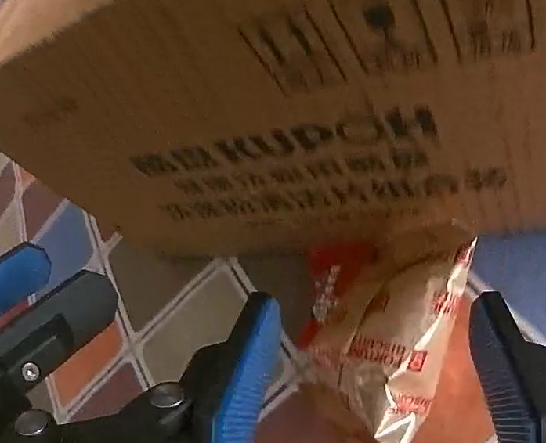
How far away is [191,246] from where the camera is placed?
0.23m

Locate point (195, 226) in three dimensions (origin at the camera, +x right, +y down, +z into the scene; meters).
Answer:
(-0.034, 0.003, 0.208)

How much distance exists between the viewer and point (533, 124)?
0.11 meters

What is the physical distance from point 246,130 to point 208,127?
1.1 centimetres

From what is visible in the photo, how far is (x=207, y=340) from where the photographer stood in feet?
0.75

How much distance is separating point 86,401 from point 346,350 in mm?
181

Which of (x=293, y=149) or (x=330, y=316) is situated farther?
(x=330, y=316)

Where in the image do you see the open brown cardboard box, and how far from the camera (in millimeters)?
(367, 42), 94 millimeters

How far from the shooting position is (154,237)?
230mm

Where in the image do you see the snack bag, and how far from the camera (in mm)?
(395, 354), 136 mm

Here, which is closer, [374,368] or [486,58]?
[486,58]

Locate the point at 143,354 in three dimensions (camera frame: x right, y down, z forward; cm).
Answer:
(-7.1, 7.0, 24.5)

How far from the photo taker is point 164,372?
233mm

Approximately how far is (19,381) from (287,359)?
0.12m

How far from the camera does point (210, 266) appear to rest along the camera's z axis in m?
0.25

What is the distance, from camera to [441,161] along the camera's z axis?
5.14 inches

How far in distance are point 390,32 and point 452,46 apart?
0.044 ft

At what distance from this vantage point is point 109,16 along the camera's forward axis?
9.8 centimetres

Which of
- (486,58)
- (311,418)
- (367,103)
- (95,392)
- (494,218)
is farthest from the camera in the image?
(95,392)
